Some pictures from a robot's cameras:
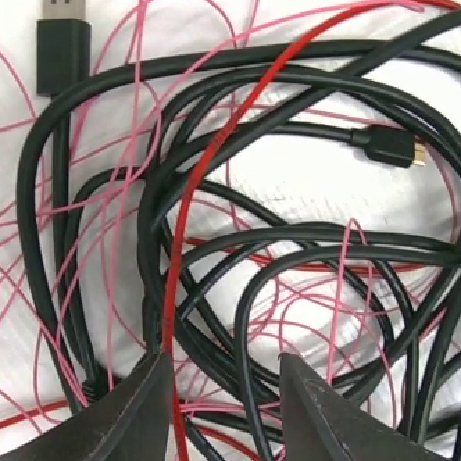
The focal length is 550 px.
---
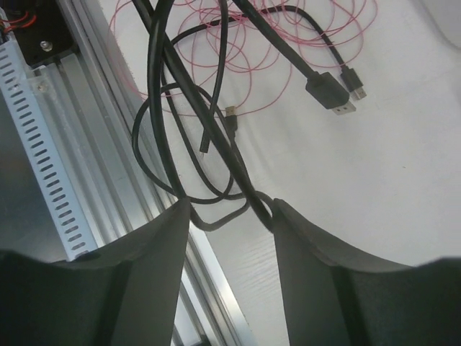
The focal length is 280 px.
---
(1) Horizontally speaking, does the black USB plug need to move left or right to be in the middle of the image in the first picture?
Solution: right
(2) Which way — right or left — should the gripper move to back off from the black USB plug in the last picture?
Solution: left
